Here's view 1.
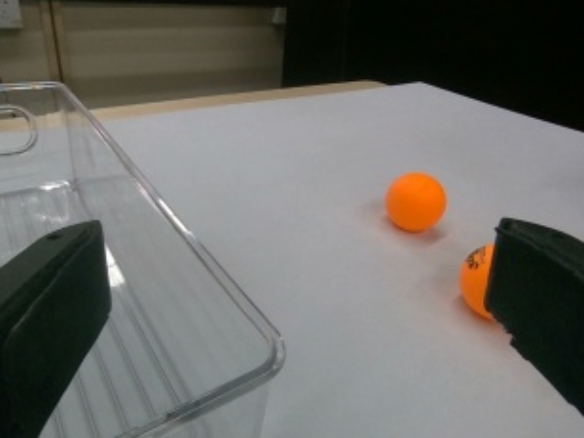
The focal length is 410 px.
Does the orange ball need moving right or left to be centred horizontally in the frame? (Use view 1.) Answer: left
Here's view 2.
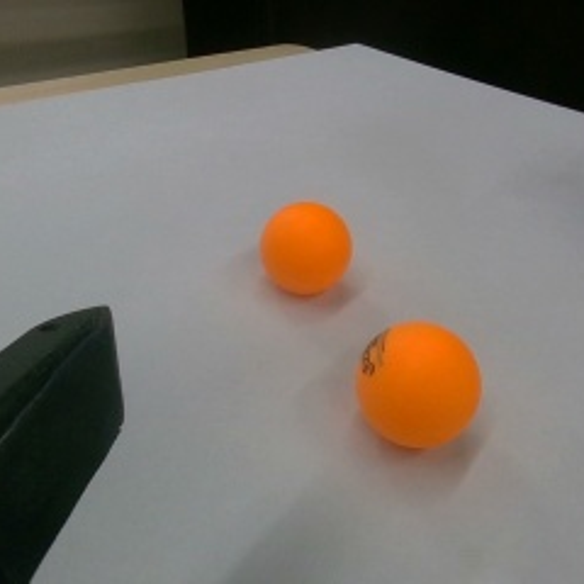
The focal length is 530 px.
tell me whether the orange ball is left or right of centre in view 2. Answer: right
